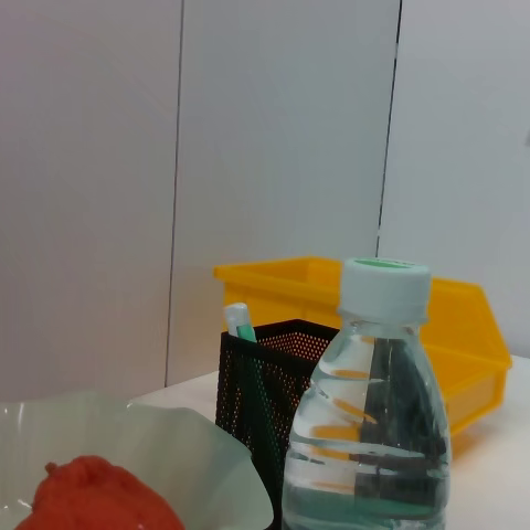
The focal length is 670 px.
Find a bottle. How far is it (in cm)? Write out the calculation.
Position in the image: (369, 455)
Edges: (305, 394), (440, 394)
Size in the image = 440 - 305 = 135 px
Physical size ~ 4.9 cm
Depth = focal length * physical size / size in the image = 670 * 4.9 / 135 = 24.3 cm
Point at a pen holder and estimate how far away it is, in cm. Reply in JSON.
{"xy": [263, 375], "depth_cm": 38.0}
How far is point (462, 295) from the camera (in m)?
0.584
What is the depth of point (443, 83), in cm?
88.4
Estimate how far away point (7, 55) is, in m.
0.454
